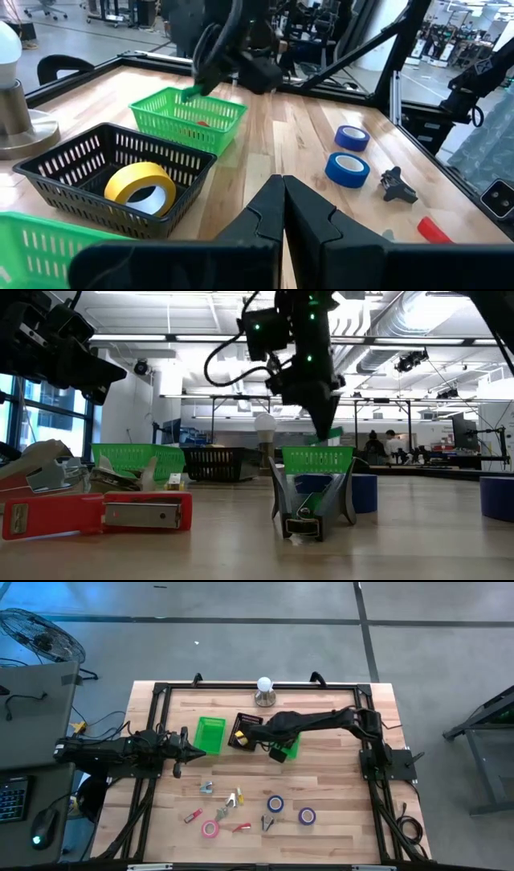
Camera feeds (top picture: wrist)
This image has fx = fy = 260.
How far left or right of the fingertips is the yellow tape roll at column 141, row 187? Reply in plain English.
For the fingers to line up with the yellow tape roll at column 141, row 187, the hand should shift 4.9 in left.
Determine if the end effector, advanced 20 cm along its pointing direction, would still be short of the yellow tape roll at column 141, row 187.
no
